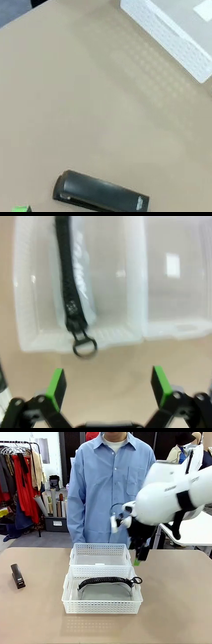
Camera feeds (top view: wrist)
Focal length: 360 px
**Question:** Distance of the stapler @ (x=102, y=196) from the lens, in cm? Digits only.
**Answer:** 41.3

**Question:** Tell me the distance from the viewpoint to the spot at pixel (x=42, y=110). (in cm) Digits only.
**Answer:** 50.1

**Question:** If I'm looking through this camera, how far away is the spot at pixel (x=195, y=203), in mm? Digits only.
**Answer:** 473

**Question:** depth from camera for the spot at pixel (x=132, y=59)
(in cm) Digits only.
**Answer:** 55.7

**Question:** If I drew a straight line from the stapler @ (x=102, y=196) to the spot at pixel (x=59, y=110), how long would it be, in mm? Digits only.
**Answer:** 148

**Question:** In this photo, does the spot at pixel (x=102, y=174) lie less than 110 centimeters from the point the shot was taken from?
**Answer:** Yes

